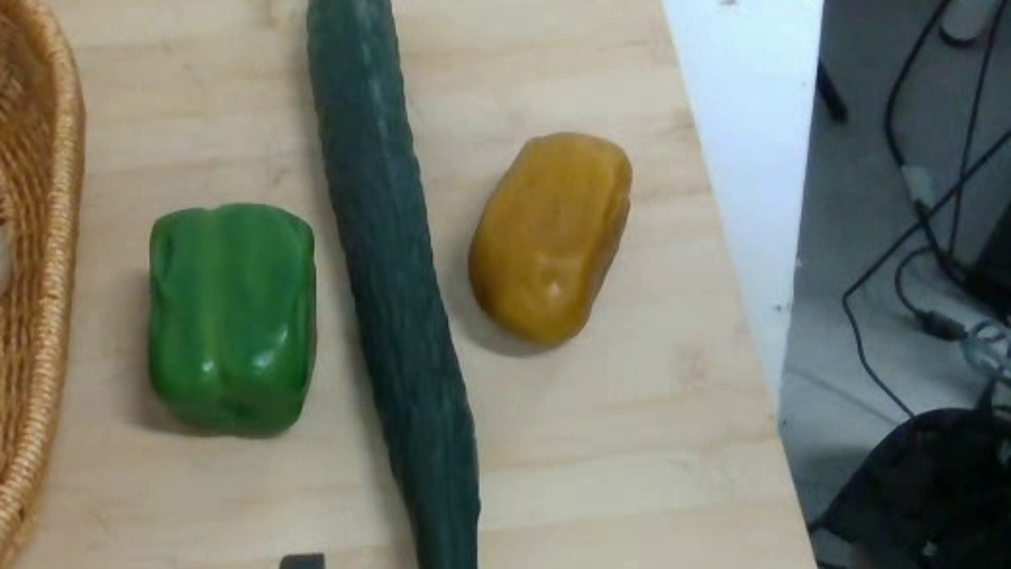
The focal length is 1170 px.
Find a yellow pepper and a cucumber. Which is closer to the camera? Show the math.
Yellow pepper: pixel (548, 237), depth ~ 45.8 cm
Cucumber: pixel (354, 43), depth ~ 50.5 cm
Depths: 45.8 < 50.5
Answer: yellow pepper
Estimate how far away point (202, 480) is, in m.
0.470
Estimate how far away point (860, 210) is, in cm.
122.3
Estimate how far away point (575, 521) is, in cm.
46.3
